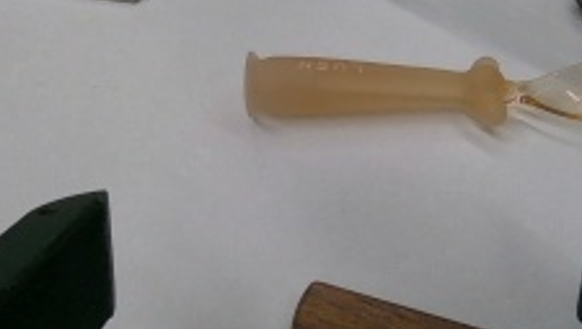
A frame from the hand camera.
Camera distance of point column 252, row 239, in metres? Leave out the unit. 0.153
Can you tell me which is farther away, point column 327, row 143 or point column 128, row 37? point column 128, row 37
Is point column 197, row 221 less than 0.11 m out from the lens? No
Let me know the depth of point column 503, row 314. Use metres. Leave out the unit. 0.133
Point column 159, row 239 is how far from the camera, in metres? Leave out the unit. 0.156
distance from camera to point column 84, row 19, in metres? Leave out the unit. 0.229
